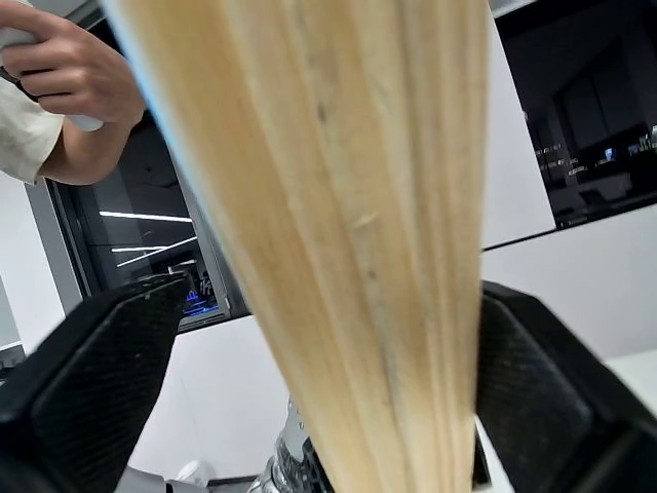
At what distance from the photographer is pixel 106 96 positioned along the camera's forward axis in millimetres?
315

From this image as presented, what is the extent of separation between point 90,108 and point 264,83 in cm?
36.6

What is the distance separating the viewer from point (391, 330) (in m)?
0.066

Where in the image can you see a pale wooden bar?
[340, 154]

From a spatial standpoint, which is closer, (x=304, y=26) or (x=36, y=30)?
(x=304, y=26)

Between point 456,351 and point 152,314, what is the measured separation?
0.074m

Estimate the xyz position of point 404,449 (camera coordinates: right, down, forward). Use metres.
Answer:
(0.022, 0.047, 0.079)

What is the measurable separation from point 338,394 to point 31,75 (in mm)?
401

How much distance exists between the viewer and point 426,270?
63mm

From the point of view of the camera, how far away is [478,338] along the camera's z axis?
0.235 ft

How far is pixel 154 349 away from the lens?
0.081m

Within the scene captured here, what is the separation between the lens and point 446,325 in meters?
0.068

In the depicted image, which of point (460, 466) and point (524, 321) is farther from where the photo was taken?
point (460, 466)

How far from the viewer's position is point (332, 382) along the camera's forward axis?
73 millimetres

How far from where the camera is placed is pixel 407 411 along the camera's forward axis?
74 millimetres

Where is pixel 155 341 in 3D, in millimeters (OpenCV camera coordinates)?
(-42, 20, 81)

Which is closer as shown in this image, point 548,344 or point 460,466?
point 548,344
